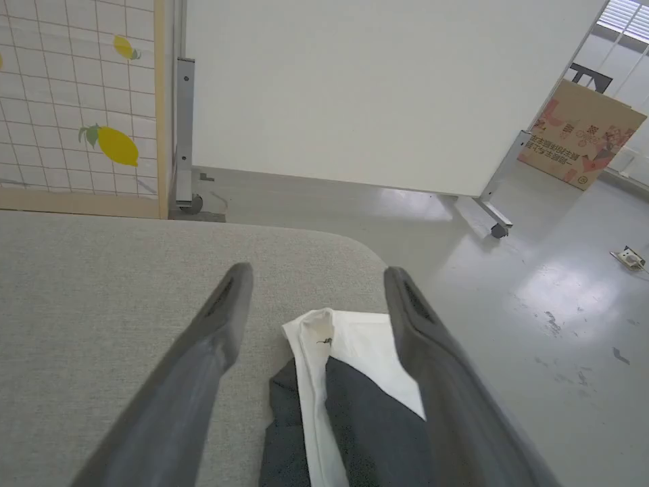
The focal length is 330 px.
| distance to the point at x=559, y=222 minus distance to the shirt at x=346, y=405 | 54 in |
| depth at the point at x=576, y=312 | 42 in |
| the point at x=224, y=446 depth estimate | 8 in |
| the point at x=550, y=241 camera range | 56 in |
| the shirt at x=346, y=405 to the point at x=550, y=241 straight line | 60 in |
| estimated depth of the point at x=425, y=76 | 39 in |
